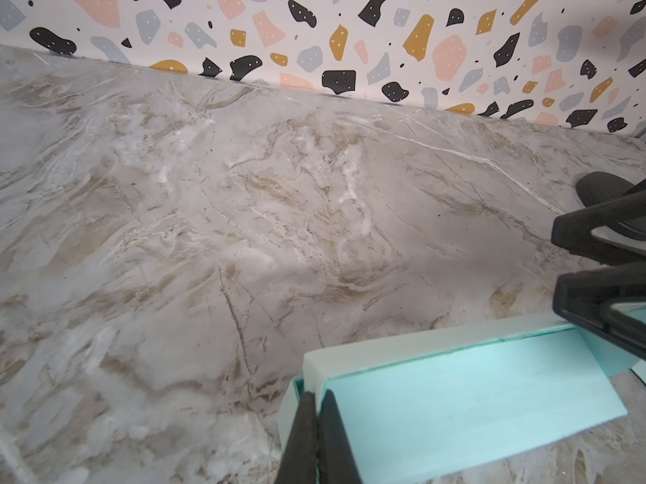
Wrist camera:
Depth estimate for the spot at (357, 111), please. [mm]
~421 mm
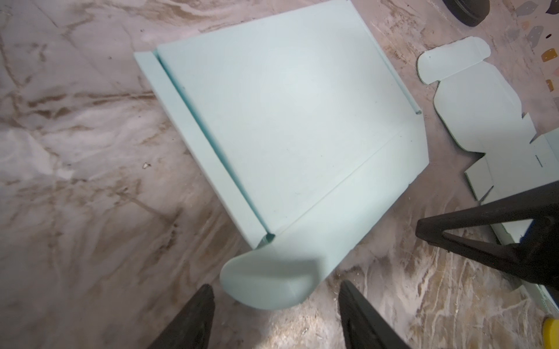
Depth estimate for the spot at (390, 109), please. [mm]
~140 mm
